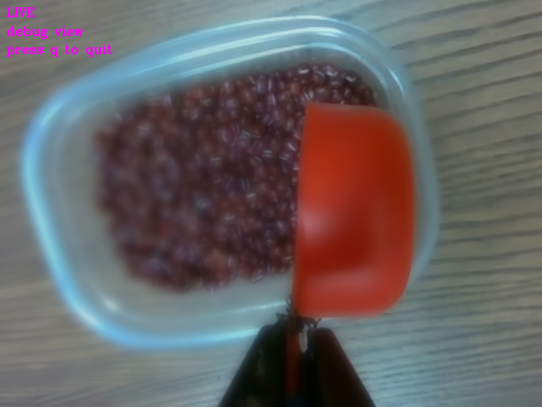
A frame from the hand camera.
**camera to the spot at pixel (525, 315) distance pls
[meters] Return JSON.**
{"estimate_m": 0.243}

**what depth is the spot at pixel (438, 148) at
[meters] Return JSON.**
{"estimate_m": 0.231}

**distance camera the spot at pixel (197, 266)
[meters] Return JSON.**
{"estimate_m": 0.219}

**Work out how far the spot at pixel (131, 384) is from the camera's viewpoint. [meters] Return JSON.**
{"estimate_m": 0.292}

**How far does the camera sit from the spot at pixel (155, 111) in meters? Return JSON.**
{"estimate_m": 0.208}

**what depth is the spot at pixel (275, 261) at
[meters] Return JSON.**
{"estimate_m": 0.213}

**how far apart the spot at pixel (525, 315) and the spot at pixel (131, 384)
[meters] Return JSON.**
{"estimate_m": 0.233}

